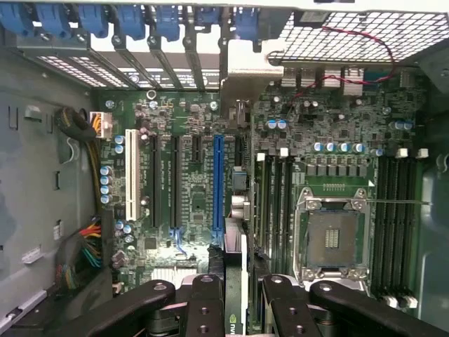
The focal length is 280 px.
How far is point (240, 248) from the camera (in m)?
0.132
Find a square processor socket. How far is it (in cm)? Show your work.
Location: (334, 241)
Edges: (334, 211), (334, 267)
Apparent span = 267 − 211 = 56 px
Physical span ≈ 5.7 cm
Distance = focal length × physical span ÷ apparent span = 280 × 5.7 ÷ 56 = 28.5 cm
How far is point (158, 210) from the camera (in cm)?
27.1
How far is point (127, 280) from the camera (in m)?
0.277
